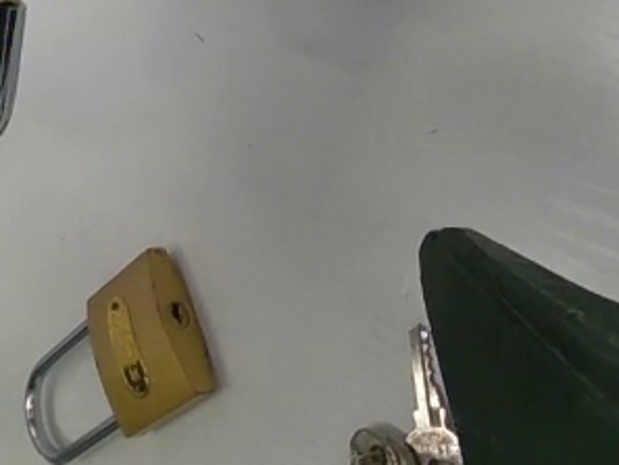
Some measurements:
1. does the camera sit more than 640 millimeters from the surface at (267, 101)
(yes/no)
no
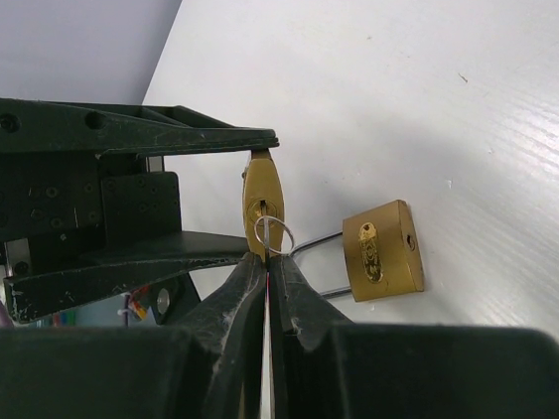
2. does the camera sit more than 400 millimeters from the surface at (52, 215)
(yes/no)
no
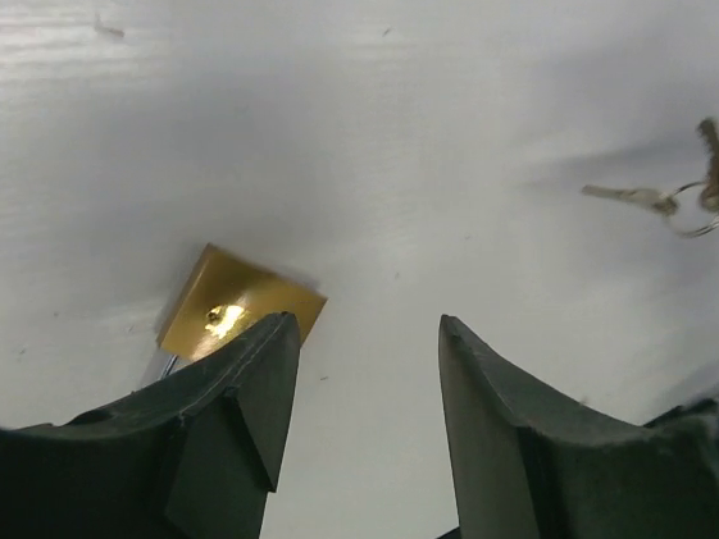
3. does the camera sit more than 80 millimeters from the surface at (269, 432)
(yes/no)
yes
